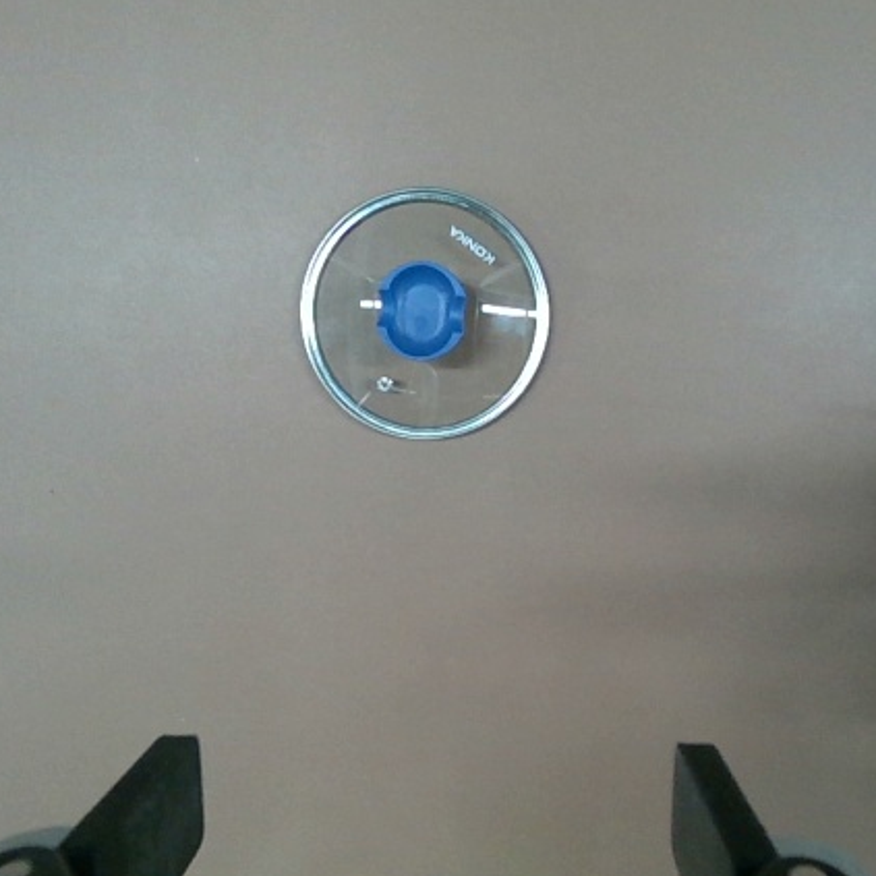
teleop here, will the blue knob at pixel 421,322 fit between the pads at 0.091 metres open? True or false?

True.

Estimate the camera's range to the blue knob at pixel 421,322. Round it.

It's 51 centimetres away.

